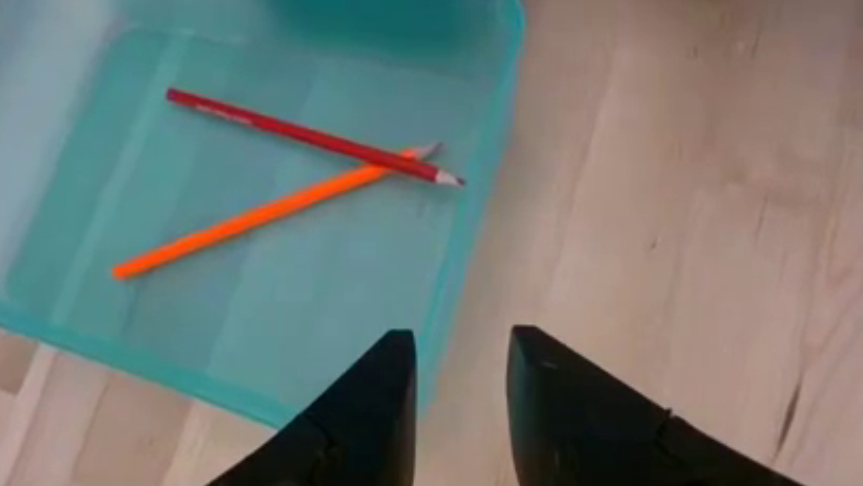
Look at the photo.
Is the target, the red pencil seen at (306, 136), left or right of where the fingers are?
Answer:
left
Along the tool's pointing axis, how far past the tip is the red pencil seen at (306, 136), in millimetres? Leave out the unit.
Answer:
240
